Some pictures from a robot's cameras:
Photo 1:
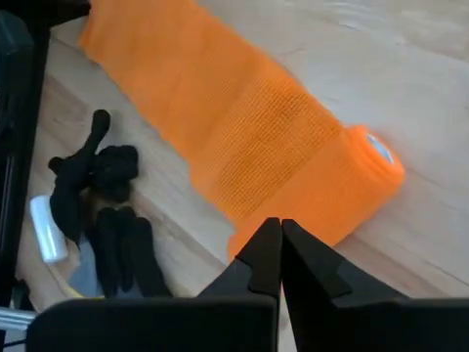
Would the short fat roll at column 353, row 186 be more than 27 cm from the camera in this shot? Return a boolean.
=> False
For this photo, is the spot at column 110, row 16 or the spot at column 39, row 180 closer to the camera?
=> The spot at column 110, row 16
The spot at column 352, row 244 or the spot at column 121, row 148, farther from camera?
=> The spot at column 121, row 148
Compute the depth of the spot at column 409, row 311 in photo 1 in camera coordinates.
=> 3.3 cm
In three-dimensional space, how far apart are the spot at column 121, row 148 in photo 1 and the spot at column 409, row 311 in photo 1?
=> 28.5 cm
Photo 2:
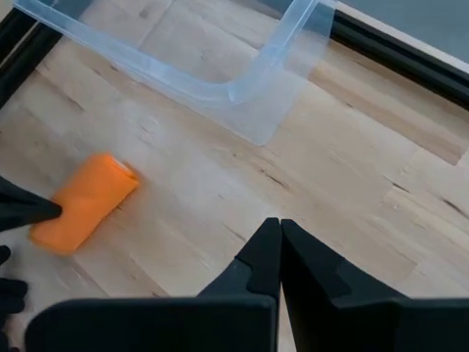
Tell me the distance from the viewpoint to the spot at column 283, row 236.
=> 8.8 cm
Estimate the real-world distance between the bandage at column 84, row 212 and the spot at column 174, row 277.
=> 11.2 cm
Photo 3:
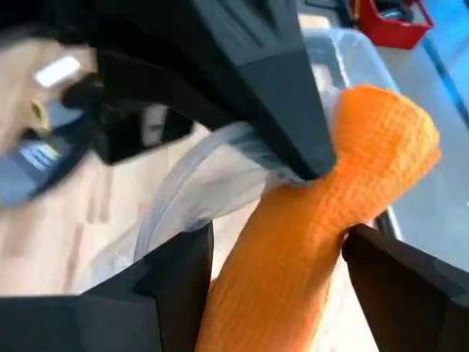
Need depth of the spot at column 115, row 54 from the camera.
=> 10.8 cm
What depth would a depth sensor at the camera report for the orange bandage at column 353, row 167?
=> 9.4 cm
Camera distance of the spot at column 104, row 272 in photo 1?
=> 28.6 cm
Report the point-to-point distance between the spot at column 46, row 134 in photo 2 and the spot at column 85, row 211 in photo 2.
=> 14.1 cm
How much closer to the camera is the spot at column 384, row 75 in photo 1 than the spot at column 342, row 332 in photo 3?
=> 29.3 cm
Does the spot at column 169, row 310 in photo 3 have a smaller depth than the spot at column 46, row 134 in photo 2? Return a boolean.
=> True
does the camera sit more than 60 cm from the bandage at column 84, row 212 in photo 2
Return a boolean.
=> False
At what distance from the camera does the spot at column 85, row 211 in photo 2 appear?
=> 32.6 cm
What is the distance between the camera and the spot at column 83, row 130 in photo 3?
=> 52.9 cm
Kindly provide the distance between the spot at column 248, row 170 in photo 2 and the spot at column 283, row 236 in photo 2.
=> 23.9 cm
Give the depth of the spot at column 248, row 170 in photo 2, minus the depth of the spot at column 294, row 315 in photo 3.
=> 23.5 cm
